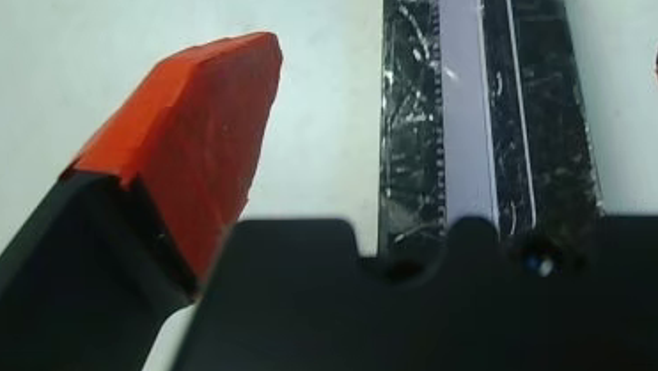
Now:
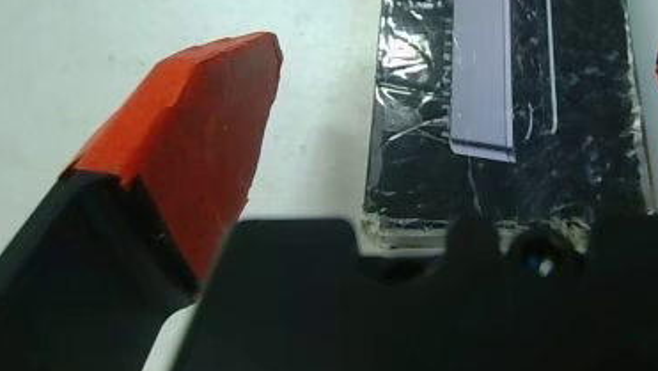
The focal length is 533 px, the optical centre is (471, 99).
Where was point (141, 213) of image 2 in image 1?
on the gripper
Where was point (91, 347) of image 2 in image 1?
on the gripper
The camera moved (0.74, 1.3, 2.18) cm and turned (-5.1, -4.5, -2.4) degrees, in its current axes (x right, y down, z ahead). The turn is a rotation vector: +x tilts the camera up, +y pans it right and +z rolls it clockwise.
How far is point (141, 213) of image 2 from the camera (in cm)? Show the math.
Match in image 1: it moves with the camera, so can't triangulate
Depth by eye ≈ 7.5 cm
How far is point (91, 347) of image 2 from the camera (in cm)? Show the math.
Match in image 1: it moves with the camera, so can't triangulate
Depth by eye ≈ 6.8 cm
